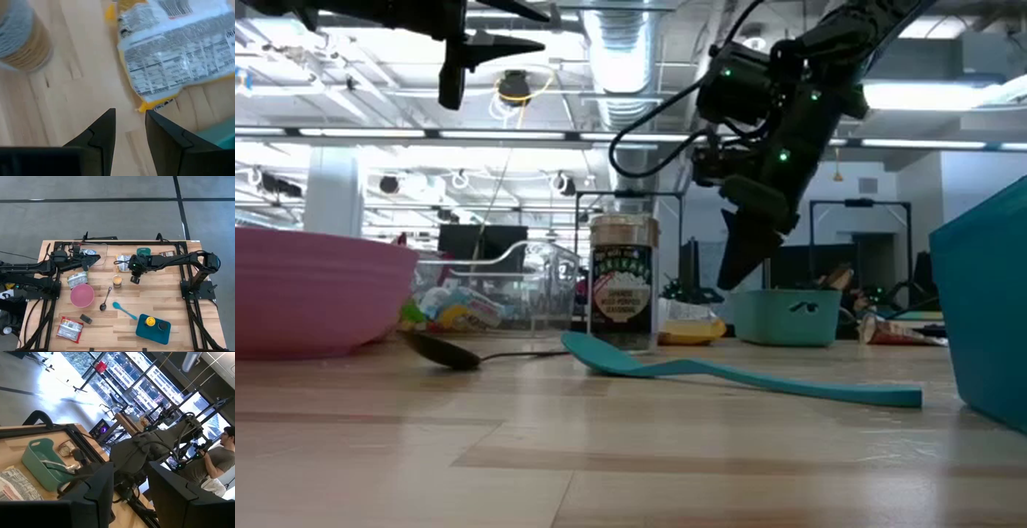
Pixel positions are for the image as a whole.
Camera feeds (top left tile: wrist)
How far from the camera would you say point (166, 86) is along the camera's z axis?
13.8 cm

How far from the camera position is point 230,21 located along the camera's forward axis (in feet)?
0.493

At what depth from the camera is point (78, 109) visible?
0.544 ft

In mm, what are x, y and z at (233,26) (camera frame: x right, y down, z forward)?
(111, -59, 152)

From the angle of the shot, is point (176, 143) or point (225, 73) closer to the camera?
point (176, 143)

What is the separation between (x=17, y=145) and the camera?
0.156m

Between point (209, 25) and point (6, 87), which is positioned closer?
point (209, 25)

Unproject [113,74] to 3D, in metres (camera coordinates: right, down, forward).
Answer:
(-0.004, -0.014, 0.174)

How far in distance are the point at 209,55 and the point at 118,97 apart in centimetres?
9.5

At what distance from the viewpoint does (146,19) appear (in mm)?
139

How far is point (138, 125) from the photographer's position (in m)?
0.169

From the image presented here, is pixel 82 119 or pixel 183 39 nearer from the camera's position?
pixel 183 39

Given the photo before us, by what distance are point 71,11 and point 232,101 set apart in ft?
0.691

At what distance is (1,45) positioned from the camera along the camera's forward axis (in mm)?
100

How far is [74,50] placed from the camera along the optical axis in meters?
0.173

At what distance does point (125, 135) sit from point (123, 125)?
0.010 meters

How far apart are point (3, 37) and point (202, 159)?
0.120m
